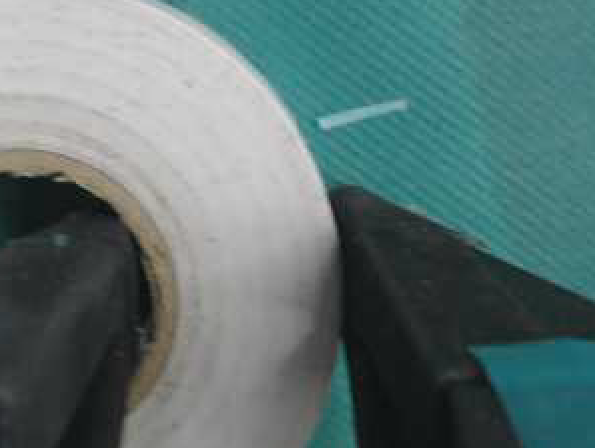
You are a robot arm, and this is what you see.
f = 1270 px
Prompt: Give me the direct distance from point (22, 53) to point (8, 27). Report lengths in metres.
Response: 0.003 m

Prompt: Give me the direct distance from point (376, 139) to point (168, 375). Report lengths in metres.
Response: 0.042 m

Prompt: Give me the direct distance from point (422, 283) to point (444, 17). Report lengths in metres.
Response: 0.064 m

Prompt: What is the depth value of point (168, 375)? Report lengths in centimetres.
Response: 15.1 cm

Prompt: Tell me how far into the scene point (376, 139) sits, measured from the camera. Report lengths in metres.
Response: 0.168 m

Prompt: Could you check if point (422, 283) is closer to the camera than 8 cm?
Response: no

